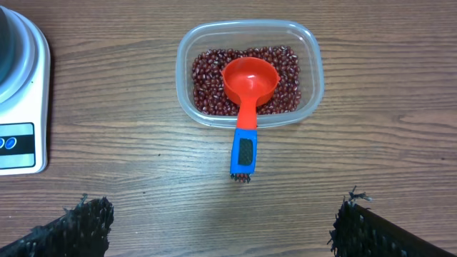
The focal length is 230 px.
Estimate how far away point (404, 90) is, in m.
0.33
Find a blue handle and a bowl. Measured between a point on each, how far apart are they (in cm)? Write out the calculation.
Blue handle: at (243, 148), depth: about 21.8 cm
Bowl: at (238, 35), depth: about 27.1 cm
Offset in the image plane: about 12.8 cm
Depth offset = 27.1 - 21.8 = 5.3 cm
Total distance = sqrt(offset in the image plane^2 + depth offset^2) = sqrt(12.8^2 + 5.3^2) = 13.9 cm
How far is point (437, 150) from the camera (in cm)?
31.6
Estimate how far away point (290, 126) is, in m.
0.32
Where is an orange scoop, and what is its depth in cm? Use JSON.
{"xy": [250, 74], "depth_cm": 29.4}
